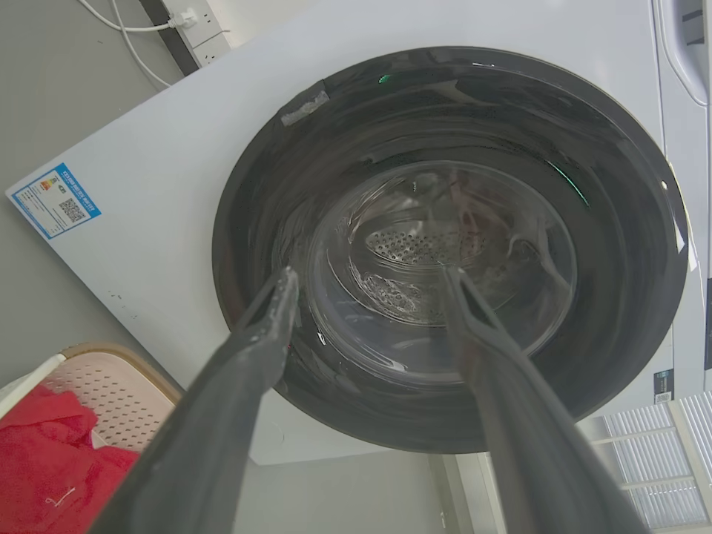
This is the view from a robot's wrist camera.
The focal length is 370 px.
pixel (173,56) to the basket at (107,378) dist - 84 cm
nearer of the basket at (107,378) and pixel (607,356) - pixel (607,356)
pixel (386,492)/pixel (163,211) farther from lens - pixel (386,492)
